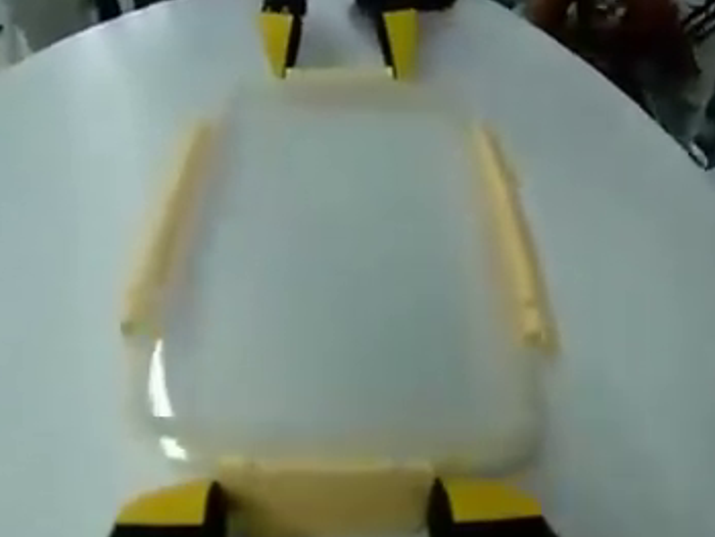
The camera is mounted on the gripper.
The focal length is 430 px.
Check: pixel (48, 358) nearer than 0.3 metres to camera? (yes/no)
yes
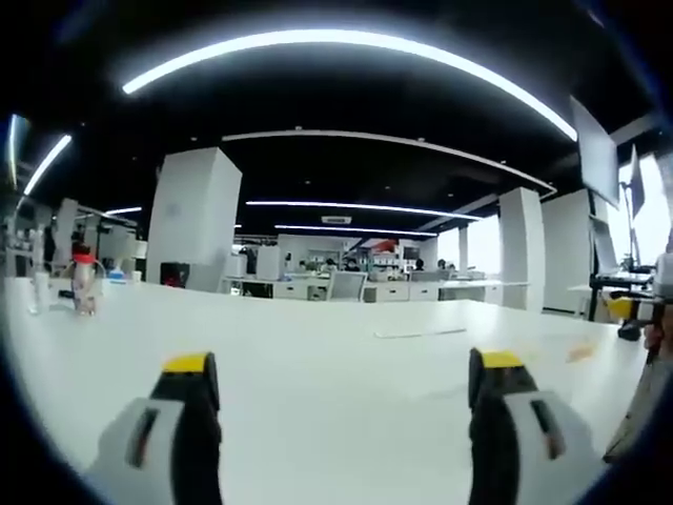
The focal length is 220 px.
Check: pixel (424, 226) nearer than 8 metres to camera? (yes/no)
yes
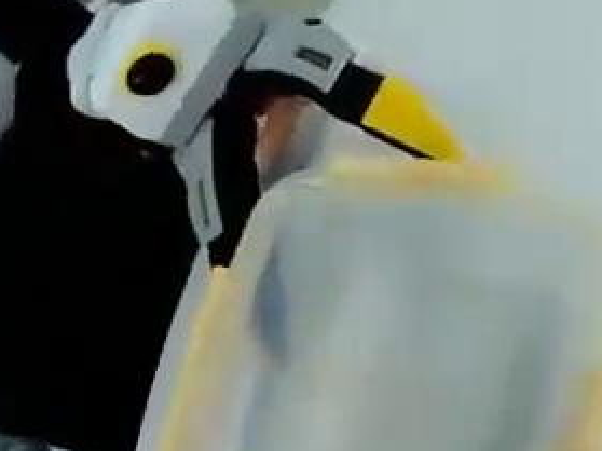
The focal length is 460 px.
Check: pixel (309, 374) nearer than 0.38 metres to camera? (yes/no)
yes
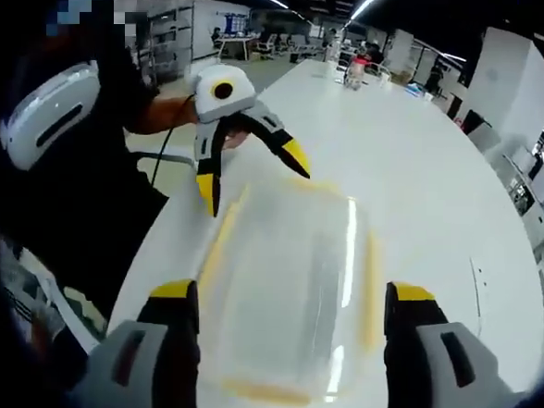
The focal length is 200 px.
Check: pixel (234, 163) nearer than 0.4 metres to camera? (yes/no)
yes
